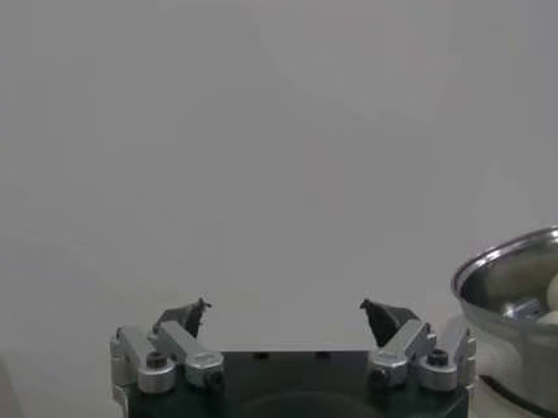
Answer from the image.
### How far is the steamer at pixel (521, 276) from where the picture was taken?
approx. 0.460 metres

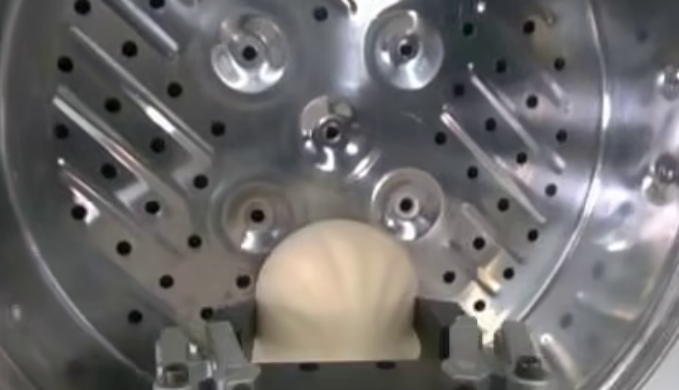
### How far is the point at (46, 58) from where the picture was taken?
approx. 0.218 metres

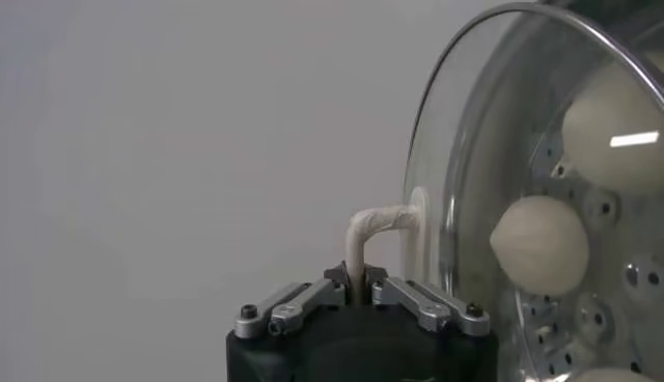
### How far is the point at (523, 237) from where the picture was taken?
approx. 0.242 metres

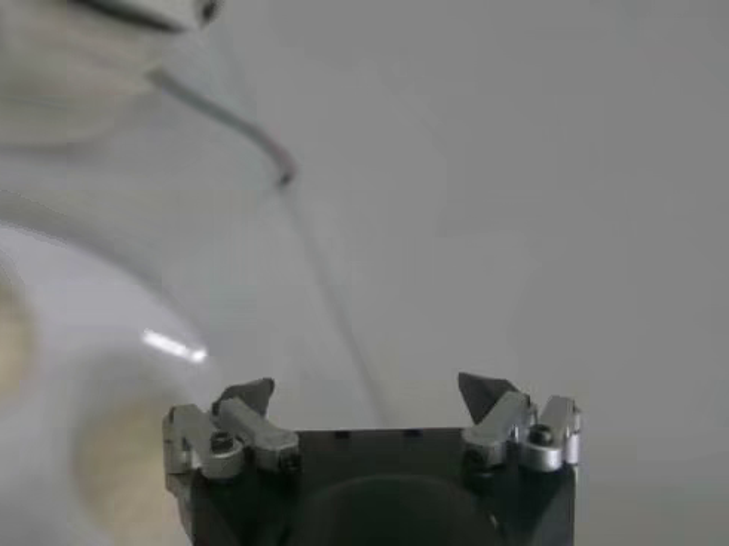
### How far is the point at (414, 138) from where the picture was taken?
approx. 0.542 metres

